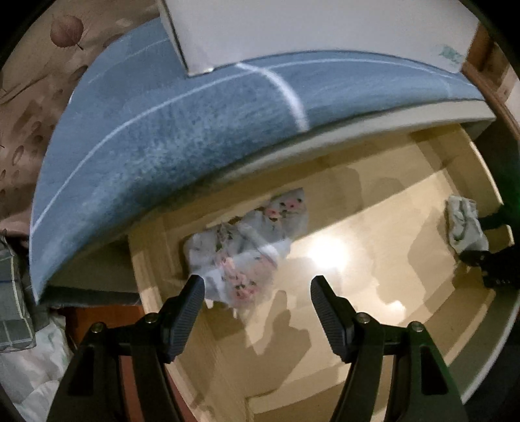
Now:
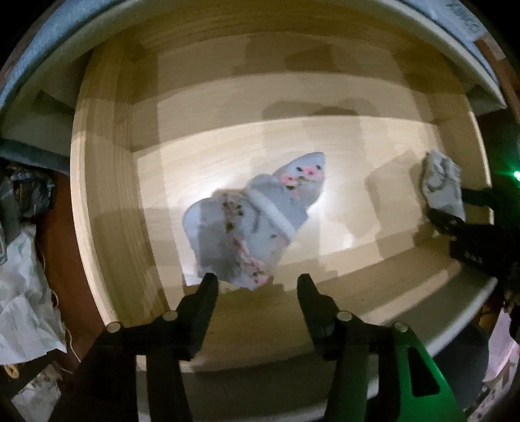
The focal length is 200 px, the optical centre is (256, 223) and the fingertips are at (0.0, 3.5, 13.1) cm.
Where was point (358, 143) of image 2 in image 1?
[392, 225]
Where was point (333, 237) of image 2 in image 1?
[389, 313]
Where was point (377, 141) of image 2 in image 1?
[406, 214]
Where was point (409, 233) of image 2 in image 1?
[448, 280]
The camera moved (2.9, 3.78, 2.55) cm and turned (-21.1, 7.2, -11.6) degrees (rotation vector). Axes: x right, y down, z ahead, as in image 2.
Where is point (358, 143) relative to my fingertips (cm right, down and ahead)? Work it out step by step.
Same point in image 1: (392, 225)
Lens distortion: too large to triangulate
Depth by eye ≈ 16.2 cm
Right of the camera ≈ 9.7 cm
Down from the camera ≈ -7.6 cm
Offset = (right, down, depth) - fingertips = (9.7, -7.6, 16.2) - (0.0, 3.5, 13.1) = (9.7, -11.1, 3.1) cm
If I closed now, would that point be between the fingertips? no
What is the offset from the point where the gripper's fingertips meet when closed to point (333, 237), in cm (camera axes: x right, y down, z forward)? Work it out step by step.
Same point in image 1: (389, 313)
Lens distortion: too large to triangulate
Depth by eye ≈ 16.7 cm
Right of the camera ≈ 6.7 cm
Down from the camera ≈ 1.3 cm
Offset = (right, down, depth) - fingertips = (6.7, 1.3, 16.7) - (0.0, 3.5, 13.1) = (6.7, -2.2, 3.6) cm
If I closed now, would that point be between the fingertips? no
